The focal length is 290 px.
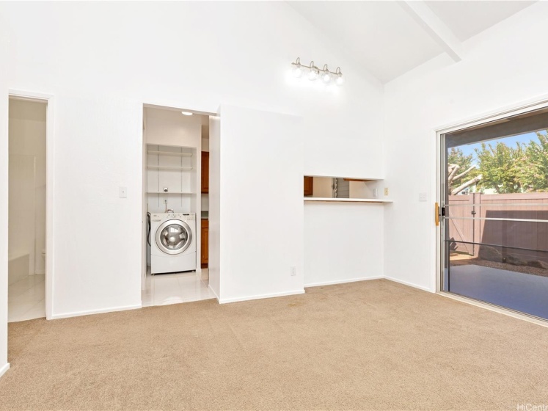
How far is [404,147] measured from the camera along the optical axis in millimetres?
4039

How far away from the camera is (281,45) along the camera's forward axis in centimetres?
374

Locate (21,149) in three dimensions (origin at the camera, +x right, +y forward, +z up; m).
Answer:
(-3.81, 4.35, 0.85)

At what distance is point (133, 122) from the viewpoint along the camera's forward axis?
2.96 meters

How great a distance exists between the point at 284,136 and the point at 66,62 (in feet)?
7.53

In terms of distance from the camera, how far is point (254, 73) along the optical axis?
3.58m

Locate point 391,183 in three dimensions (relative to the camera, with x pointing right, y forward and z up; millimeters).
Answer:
(1707, 4265, 317)

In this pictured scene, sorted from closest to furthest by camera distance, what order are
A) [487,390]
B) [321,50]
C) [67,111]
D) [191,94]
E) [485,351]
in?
[487,390]
[485,351]
[67,111]
[191,94]
[321,50]

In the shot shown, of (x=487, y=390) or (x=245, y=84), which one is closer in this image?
(x=487, y=390)

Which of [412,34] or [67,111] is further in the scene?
[412,34]

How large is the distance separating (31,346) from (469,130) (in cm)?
461

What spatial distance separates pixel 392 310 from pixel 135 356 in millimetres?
2362

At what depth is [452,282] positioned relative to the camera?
353 centimetres

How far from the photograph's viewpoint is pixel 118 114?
2901mm

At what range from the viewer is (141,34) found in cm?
308

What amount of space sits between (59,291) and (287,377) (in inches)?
91.0

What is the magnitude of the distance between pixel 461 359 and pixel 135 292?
286 cm

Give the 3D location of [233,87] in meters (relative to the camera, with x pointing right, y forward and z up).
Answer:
(-0.48, 3.47, 1.41)

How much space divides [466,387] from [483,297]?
1.94 m

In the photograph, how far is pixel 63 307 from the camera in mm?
2705

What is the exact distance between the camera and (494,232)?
3.07 metres

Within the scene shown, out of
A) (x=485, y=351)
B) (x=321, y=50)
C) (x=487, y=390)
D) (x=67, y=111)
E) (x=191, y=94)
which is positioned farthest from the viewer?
(x=321, y=50)

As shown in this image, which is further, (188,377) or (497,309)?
(497,309)
